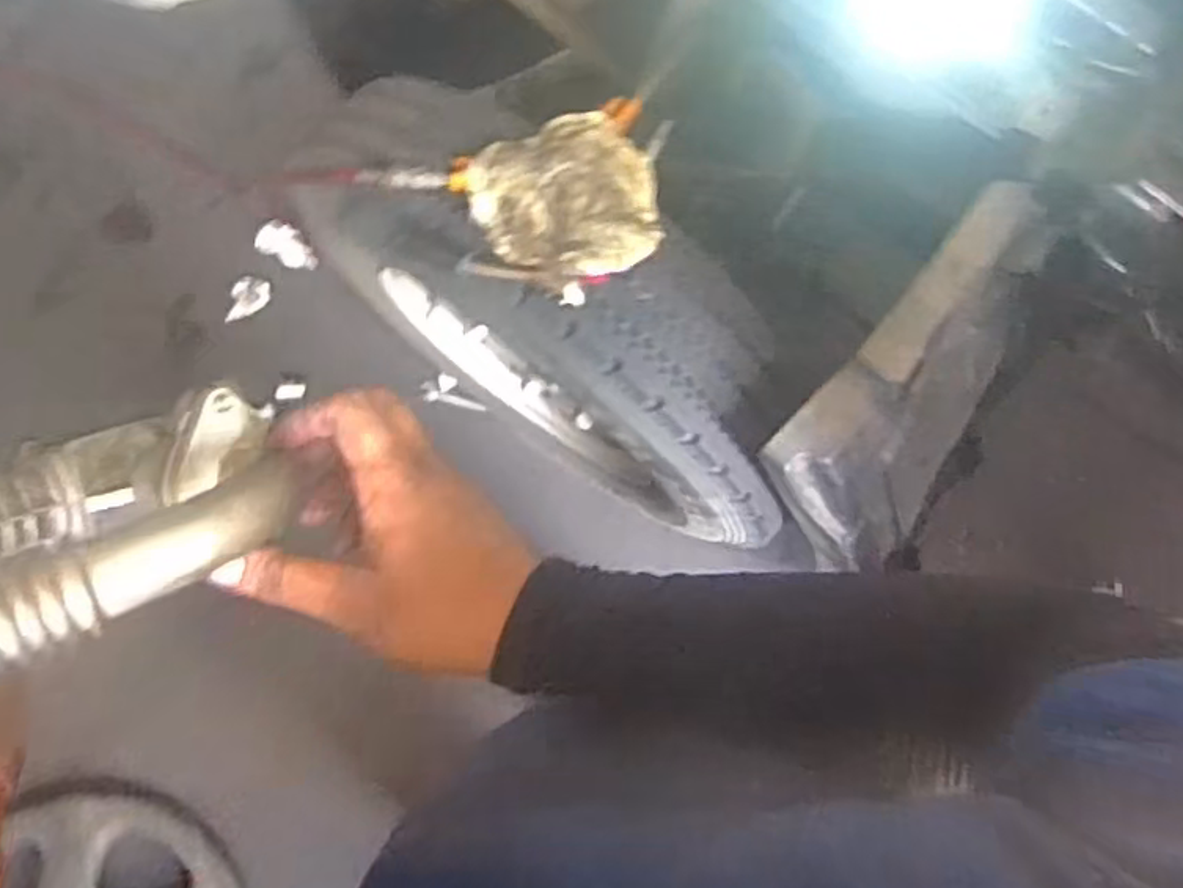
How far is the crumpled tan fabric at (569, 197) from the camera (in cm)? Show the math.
Opposite edges: (452, 184), (658, 184)
Physical size ≈ 18.9 cm
Size in pixels = 658 - 452 = 206 px
Focal length ≈ 920 px
Distance from the camera = focal length * physical size / size in pixels = 920 * 18.9 / 206 = 84.4 cm
